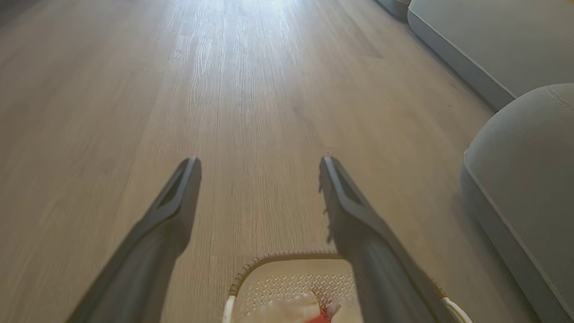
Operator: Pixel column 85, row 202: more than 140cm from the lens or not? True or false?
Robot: False.
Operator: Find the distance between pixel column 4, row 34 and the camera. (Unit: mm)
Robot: The camera is 919mm from pixel column 4, row 34.
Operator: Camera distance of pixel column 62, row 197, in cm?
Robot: The camera is 58cm from pixel column 62, row 197.
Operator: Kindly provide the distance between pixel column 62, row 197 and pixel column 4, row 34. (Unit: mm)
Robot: Around 822mm, point to point.
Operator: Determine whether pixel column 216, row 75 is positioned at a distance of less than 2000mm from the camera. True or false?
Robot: True.
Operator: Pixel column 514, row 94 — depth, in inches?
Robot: It's roughly 41in from the lens.
